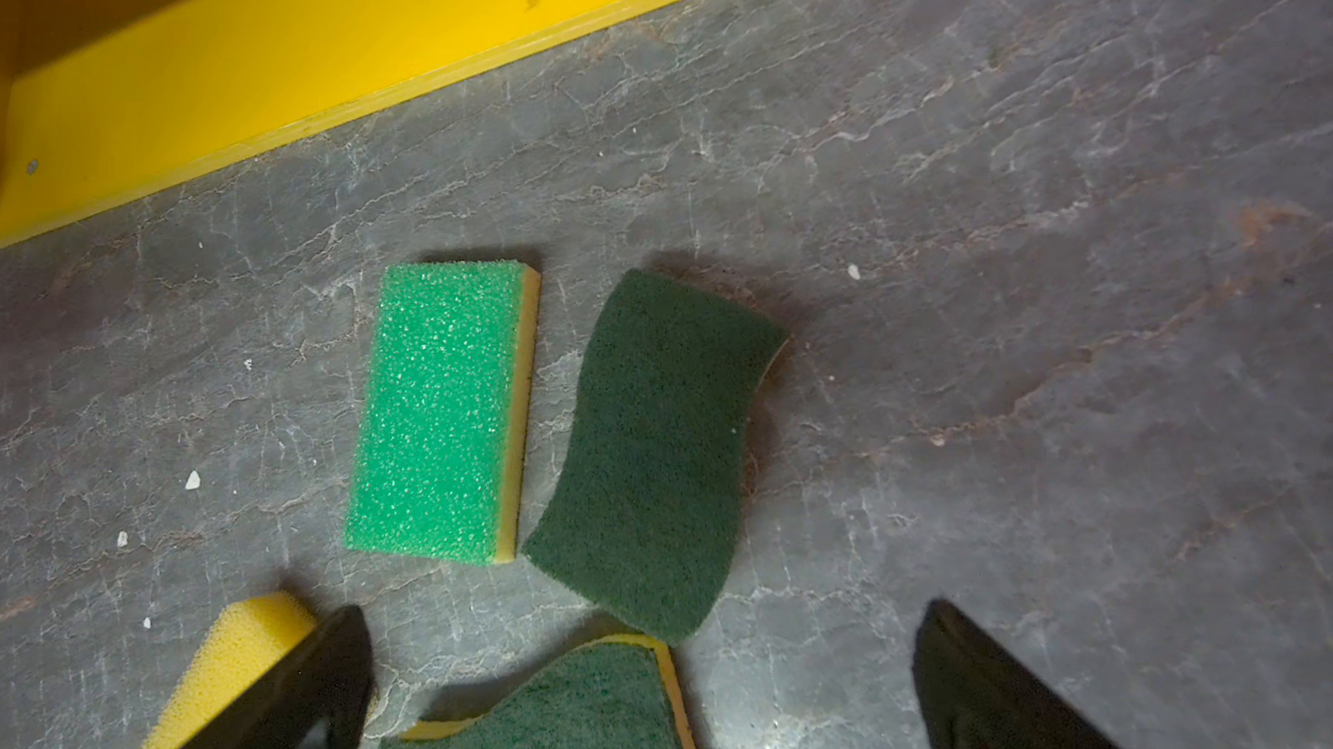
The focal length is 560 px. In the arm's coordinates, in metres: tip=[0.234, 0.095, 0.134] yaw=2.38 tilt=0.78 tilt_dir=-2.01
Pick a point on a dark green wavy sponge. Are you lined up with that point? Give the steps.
Dark green wavy sponge: pixel (636, 531)
Where the gripper would land if lowered straight down: (718, 562)
Offset right in the image ≈ -0.027 m
Offset up in the image ≈ 0.009 m
Image right, in the arm's axes = (cos(yaw), sin(yaw)) = (cos(2.38), sin(2.38)) = (-0.724, 0.690)
Image up, in the arm's axes = (-sin(yaw), cos(yaw)) = (-0.690, -0.724)
Move = offset right * image right + offset up * image up = -0.027 * (-0.724, 0.690) + 0.009 * (-0.690, -0.724) = (0.013, -0.025) m
Target = tip + move = (0.234, 0.095) + (0.013, -0.025) = (0.247, 0.070) m
Distance to move = sqrt(0.013^2 + (-0.025)^2) = 0.028 m
Lined up (within 0.02 m)? 0.028 >= 0.02, so no
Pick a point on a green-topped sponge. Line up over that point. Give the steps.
Green-topped sponge: pixel (436, 492)
Where the gripper would land if lowered straight down: (718, 562)
Offset right in the image ≈ -0.110 m
Offset up in the image ≈ 0.021 m
Image right, in the arm's axes = (cos(yaw), sin(yaw)) = (cos(2.38), sin(2.38)) = (-0.724, 0.690)
Image up, in the arm's axes = (-sin(yaw), cos(yaw)) = (-0.690, -0.724)
Move = offset right * image right + offset up * image up = -0.110 * (-0.724, 0.690) + 0.021 * (-0.690, -0.724) = (0.065, -0.091) m
Target = tip + move = (0.234, 0.095) + (0.065, -0.091) = (0.299, 0.004) m
Distance to move = sqrt(0.065^2 + (-0.091)^2) = 0.112 m
Lined up before the move (within 0.02 m)? 0.112 >= 0.02, so no
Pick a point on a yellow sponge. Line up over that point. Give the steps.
Yellow sponge: pixel (258, 628)
Where the gripper would land if lowered straight down: (718, 562)
Offset right in the image ≈ -0.185 m
Offset up in the image ≈ -0.029 m
Image right, in the arm's axes = (cos(yaw), sin(yaw)) = (cos(2.38), sin(2.38)) = (-0.724, 0.690)
Image up, in the arm's axes = (-sin(yaw), cos(yaw)) = (-0.690, -0.724)
Move = offset right * image right + offset up * image up = -0.185 * (-0.724, 0.690) + (-0.029) * (-0.690, -0.724) = (0.154, -0.107) m
Target = tip + move = (0.234, 0.095) + (0.154, -0.107) = (0.388, -0.012) m
Distance to move = sqrt(0.154^2 + (-0.107)^2) = 0.188 m
Lined up before the move (within 0.02 m)? 0.188 >= 0.02, so no
